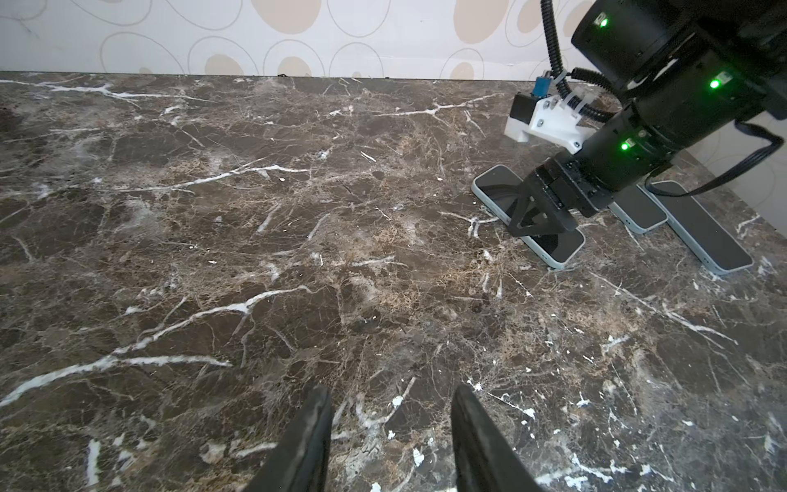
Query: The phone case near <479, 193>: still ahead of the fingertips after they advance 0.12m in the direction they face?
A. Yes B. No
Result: A
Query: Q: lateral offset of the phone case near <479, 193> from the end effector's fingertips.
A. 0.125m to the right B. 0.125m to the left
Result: A
